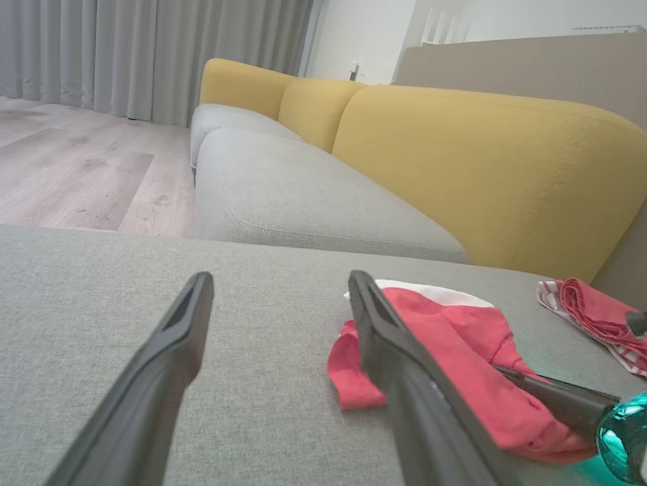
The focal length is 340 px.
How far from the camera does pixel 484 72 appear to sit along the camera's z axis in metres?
1.312

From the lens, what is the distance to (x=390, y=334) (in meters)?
0.081

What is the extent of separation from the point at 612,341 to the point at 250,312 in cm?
39.0

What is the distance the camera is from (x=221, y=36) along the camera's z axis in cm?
308.3

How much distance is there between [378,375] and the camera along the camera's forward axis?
8.3 cm

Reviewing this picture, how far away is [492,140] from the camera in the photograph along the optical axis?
84.1cm

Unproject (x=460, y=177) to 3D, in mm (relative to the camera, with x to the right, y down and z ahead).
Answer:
(339, -164, 910)

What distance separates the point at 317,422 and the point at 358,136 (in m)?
1.379

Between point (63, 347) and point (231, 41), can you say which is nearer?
point (63, 347)

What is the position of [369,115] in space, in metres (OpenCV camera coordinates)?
(0.177, -0.500, 1.401)

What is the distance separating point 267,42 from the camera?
3.235m

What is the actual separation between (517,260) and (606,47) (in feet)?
2.084

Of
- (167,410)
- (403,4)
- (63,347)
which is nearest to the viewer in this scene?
(167,410)

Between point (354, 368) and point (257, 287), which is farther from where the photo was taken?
point (257, 287)

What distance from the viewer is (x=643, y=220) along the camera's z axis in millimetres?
827

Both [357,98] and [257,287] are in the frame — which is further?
[357,98]

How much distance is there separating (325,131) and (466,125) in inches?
36.74

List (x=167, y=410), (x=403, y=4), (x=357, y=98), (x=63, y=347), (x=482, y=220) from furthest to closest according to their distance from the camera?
(x=403, y=4) > (x=357, y=98) > (x=482, y=220) > (x=63, y=347) > (x=167, y=410)

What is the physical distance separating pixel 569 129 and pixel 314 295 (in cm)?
67.2

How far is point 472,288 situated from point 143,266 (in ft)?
1.284

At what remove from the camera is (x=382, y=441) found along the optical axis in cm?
20.4

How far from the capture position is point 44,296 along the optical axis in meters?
0.227

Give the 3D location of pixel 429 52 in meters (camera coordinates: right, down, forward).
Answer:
(0.467, -0.850, 1.615)
